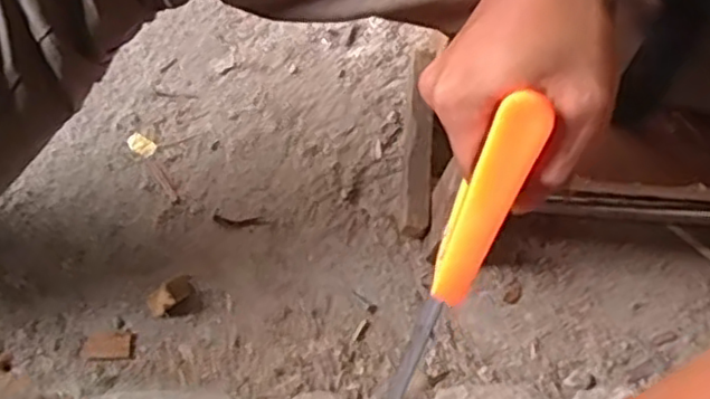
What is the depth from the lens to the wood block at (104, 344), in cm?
59.9
